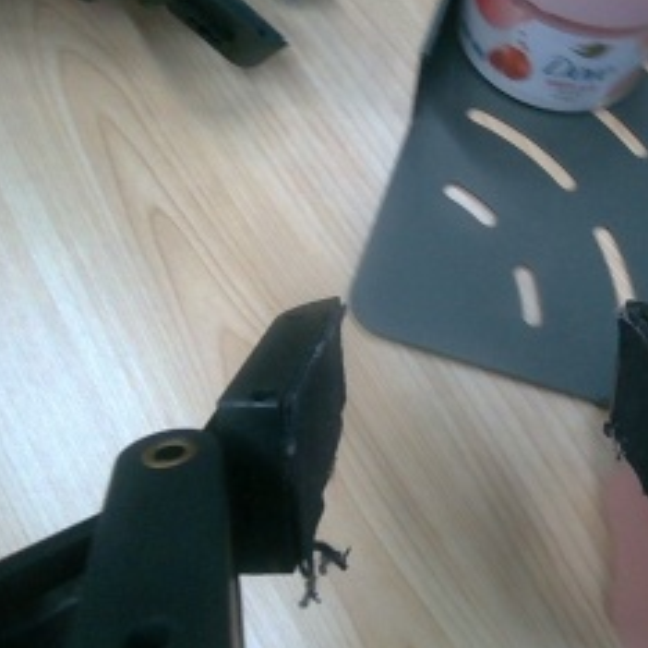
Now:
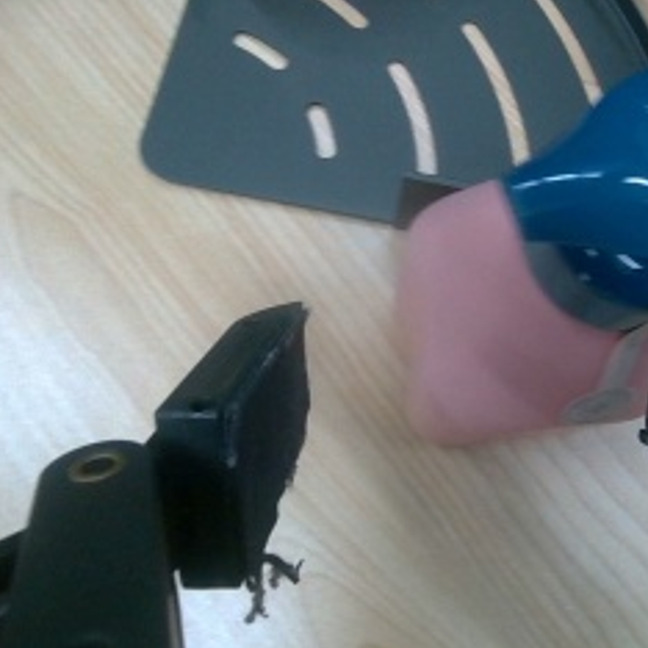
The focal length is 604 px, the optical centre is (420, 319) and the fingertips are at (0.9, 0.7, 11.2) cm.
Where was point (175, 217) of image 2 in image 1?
[379, 373]
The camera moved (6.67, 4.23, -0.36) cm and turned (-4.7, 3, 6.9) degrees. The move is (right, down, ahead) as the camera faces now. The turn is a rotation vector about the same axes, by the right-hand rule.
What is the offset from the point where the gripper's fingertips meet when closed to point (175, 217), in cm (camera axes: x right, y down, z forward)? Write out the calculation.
Match in image 1: (379, 373)
Lens distortion: small
Corrected for the turn = (379, 373) rotated by (4.7, -3, -6.9) degrees = (351, 330)
Shift in x = 351 - 175 = 176 px
Pixels from centre = 351 - 420 = -69 px
Depth = (focal length * move right - pixels from centre * move ahead) / shift = (604 * 6.67 - (-69) * (-0.36)) / 176 = (4028.68 - 24.84) / 176 = 4003.84 / 176 = 22.7 cm
Right of the camera = (x - centre x) * depth / focal length = (175 - 420) * 22.7 / 604 = -9.2 cm
Down from the camera = (y - centre y) * depth / focal length = (217 - 319) * 22.7 / 604 = -3.8 cm
From the fingertips = (right, down, depth) - fingertips = (-9.2, -3.8, 22.7) - (0.9, 0.7, 11.2) = (-10.1, -4.5, 11.5) cm
If I closed now, would that point be between the fingertips? no
